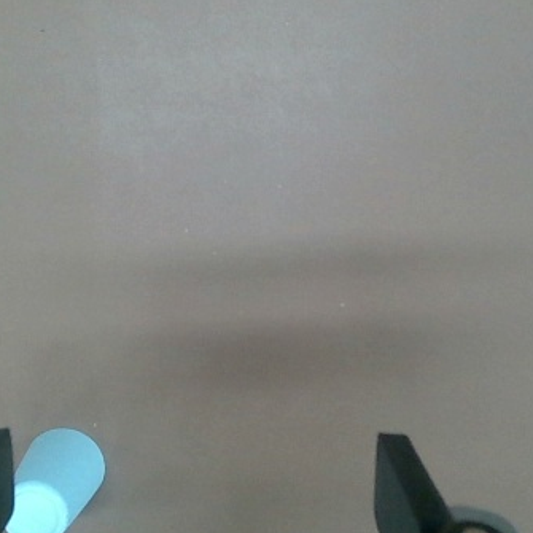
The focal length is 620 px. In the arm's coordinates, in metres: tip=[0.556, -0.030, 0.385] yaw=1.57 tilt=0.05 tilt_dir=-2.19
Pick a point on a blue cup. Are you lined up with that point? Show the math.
Blue cup: at (54, 482)
Where the gripper would land: (242, 250)
Gap right in the image: about -0.154 m
Gap up in the image: about -0.182 m
Image right, in the arm's axes = (cos(yaw), sin(yaw)) = (cos(1.57), sin(1.57)) = (0.001, 1.000)
Image up, in the arm's axes = (-sin(yaw), cos(yaw)) = (-1.000, 0.001)
Move = gap right * image right + gap up * image up = -0.154 * (0.001, 1.000) + (-0.182) * (-1.000, 0.001) = (0.182, -0.154) m
New position = tip + move = (0.556, -0.030) + (0.182, -0.154) = (0.738, -0.184) m
Length of the move = sqrt(0.182^2 + (-0.154)^2) = 0.238 m
Lined up (within 0.02 m)? 0.238 >= 0.02, so no
